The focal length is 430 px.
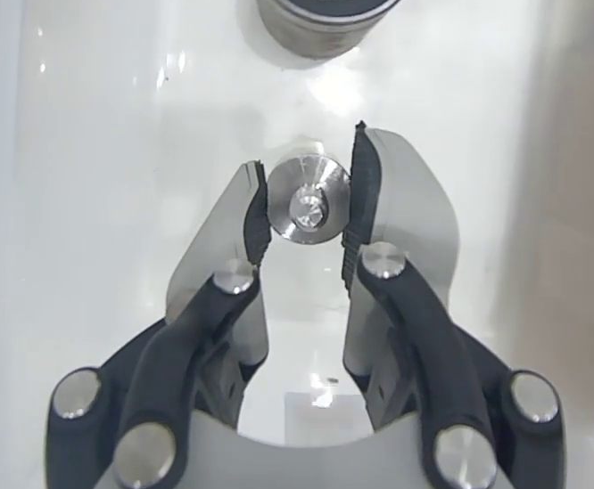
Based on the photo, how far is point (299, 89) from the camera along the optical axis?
0.585 ft

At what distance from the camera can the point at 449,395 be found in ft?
0.226

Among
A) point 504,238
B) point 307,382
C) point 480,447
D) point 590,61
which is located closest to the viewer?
point 480,447

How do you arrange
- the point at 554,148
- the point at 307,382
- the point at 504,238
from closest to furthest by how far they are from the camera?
the point at 554,148 < the point at 504,238 < the point at 307,382

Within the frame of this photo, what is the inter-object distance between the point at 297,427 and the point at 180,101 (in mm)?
166

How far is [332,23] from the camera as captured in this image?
0.109 meters

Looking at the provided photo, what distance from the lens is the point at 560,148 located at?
6.58 inches

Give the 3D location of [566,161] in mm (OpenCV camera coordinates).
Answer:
(111, -33, 163)

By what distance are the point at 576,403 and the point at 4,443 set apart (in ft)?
0.595

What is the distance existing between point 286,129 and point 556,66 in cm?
12.3

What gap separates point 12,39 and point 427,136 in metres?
0.156

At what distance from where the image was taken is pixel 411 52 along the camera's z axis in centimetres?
17.4

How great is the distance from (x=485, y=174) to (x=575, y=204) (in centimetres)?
4.3

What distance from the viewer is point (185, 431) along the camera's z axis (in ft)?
0.221

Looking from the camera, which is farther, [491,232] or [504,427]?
[491,232]

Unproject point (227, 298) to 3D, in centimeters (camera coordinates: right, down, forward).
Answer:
(-1.4, 1.0, 8.8)

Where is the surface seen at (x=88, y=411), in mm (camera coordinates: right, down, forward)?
(-34, 27, 75)

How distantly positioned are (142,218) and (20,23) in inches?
4.39

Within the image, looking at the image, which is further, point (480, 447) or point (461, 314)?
point (461, 314)

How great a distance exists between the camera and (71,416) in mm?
75

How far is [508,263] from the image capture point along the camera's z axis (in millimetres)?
202

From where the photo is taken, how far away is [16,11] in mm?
87

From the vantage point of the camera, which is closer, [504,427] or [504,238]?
[504,427]
